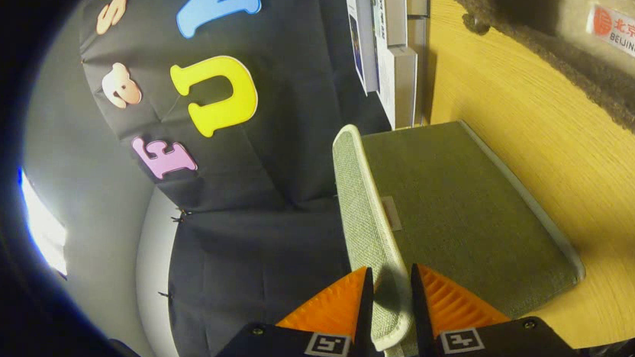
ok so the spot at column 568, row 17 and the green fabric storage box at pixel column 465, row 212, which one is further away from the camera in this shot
the green fabric storage box at pixel column 465, row 212
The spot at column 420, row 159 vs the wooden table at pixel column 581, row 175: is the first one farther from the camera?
yes
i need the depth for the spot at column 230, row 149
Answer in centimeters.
101.6 cm
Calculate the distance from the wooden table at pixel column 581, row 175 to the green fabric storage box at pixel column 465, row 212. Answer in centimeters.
10.5 cm
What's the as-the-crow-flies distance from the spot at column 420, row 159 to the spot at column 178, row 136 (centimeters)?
104.3 cm
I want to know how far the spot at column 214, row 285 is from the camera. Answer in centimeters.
93.6 cm
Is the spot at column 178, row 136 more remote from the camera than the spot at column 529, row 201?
yes
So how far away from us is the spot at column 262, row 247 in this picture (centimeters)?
104.9 cm
